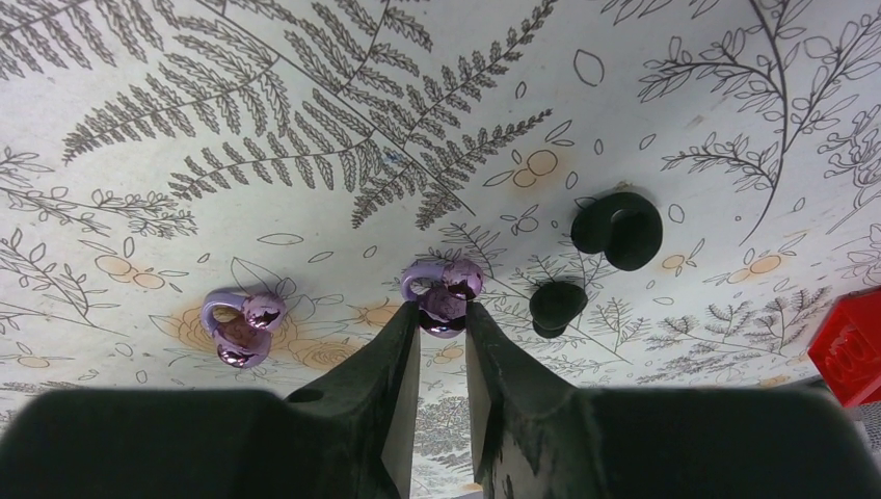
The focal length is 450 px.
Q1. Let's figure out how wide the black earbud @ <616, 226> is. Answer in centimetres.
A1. approximately 2.6 centimetres

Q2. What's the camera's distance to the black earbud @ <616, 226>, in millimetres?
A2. approximately 132 millimetres

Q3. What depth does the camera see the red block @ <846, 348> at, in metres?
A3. approximately 0.211 metres

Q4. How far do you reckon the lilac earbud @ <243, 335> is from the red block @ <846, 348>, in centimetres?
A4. approximately 26.6 centimetres

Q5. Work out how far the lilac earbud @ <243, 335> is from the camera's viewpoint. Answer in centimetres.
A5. approximately 14.9 centimetres

